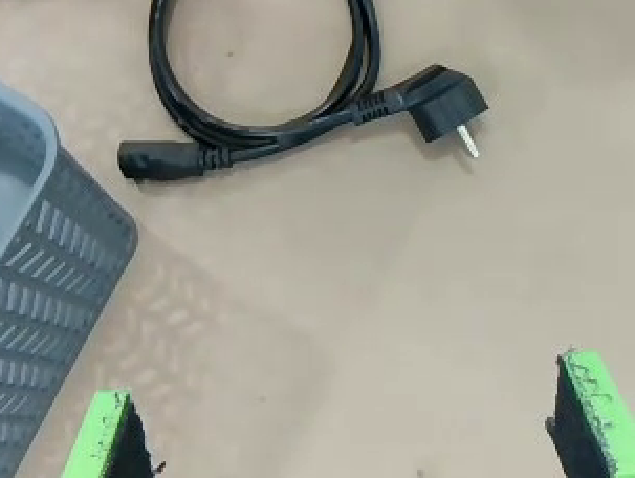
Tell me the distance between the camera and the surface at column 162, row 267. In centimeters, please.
About 40.1 cm
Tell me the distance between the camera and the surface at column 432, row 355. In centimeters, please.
About 37.5 cm
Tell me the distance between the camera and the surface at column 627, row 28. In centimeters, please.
About 40.1 cm
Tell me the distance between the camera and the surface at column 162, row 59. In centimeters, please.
About 41.3 cm
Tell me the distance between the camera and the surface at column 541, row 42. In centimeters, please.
About 40.5 cm
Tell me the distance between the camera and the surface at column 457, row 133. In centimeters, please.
About 39.9 cm
